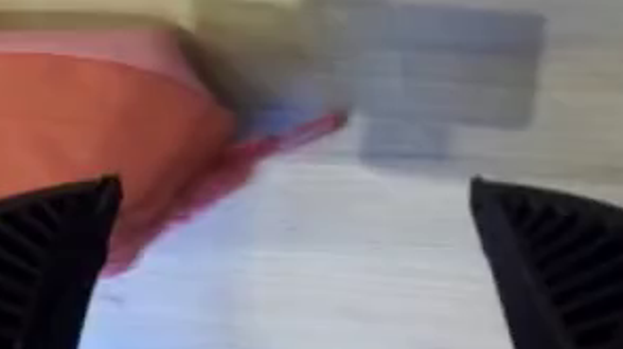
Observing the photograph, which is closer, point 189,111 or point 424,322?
point 189,111

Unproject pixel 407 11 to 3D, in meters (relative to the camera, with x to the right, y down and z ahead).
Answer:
(0.031, -0.052, 0.245)

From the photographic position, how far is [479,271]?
28.9cm

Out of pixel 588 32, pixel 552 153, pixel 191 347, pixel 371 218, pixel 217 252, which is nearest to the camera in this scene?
pixel 588 32

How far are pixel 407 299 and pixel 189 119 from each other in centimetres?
11.4

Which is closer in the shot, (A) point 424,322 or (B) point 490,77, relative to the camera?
(B) point 490,77

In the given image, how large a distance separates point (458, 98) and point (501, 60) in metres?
0.019

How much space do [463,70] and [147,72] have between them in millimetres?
102

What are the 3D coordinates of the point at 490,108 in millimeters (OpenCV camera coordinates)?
(59, -22, 256)

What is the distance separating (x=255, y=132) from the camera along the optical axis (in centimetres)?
28.1

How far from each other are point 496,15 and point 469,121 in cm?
3.8

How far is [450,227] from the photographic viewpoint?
11.12 inches

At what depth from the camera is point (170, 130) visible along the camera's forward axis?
0.804 ft

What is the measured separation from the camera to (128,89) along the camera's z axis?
0.245 m

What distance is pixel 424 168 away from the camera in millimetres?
273

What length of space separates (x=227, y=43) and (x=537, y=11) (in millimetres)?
102

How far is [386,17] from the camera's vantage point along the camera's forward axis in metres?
0.247

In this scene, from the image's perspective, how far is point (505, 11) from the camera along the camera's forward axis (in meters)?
0.238

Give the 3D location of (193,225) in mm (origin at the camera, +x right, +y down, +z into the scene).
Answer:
(-47, 20, 310)

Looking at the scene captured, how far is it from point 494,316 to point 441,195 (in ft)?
0.181

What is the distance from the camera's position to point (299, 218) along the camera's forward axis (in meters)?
0.296

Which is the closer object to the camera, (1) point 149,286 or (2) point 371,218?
(2) point 371,218

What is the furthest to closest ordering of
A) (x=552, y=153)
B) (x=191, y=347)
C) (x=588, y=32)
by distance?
(x=191, y=347)
(x=552, y=153)
(x=588, y=32)
